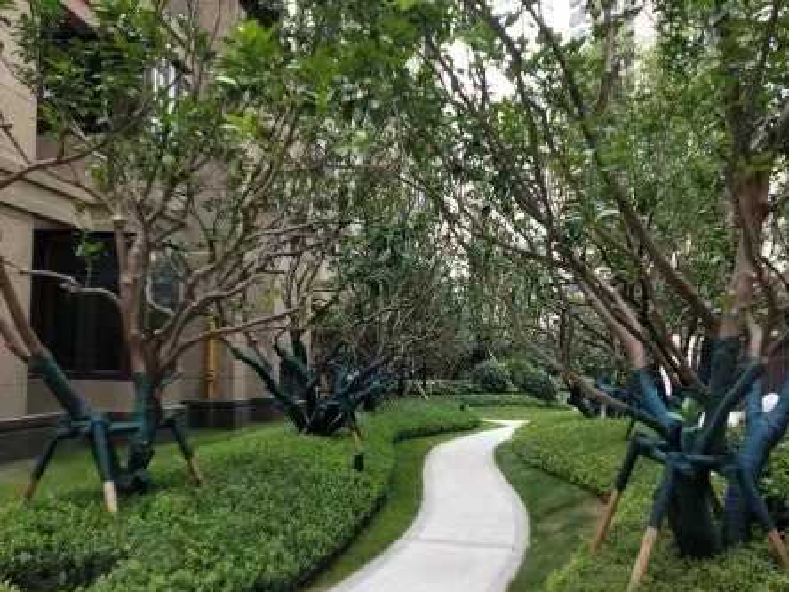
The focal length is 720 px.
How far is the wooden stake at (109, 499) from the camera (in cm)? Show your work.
Edges: (107, 481), (115, 517)
Physical size: about 34.1 cm
Size in the image = sqrt((115 - 107)^2 + (517 - 481)^2) = 37 px
Depth = focal length * physical size / size in the image = 720 * 34.1 / 37 = 663.6 cm
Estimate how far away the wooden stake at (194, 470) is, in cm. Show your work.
Edges: (189, 459), (200, 486)
Physical size: about 32.5 cm
Size in the image = sqrt((200 - 189)^2 + (486 - 459)^2) = 29 px
Depth = focal length * physical size / size in the image = 720 * 32.5 / 29 = 806.9 cm
